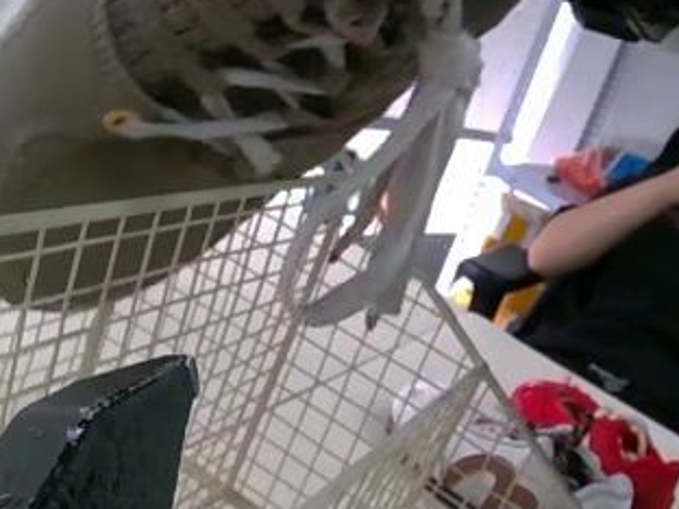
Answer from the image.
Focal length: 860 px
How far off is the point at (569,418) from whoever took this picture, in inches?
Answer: 21.3 in
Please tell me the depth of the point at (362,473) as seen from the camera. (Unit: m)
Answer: 0.232 m
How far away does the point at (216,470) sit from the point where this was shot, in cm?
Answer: 40.0 cm
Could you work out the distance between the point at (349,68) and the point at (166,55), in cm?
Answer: 3.8 cm
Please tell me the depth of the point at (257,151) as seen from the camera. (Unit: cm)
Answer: 20.5 cm
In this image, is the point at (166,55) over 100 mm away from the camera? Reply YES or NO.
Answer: YES
